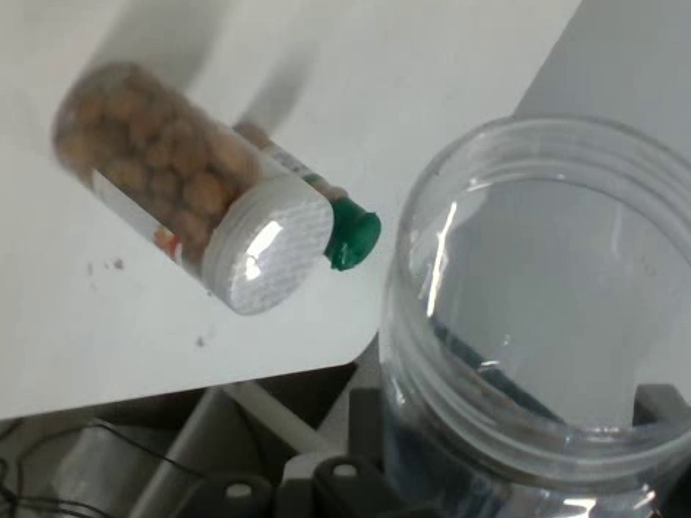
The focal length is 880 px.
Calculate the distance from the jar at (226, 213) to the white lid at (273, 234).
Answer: 0.021 metres.
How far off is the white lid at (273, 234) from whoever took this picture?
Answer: 0.374 metres.
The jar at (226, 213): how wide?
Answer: 0.060 metres.
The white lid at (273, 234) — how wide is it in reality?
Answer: 0.060 metres.
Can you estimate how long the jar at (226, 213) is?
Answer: 0.134 metres.
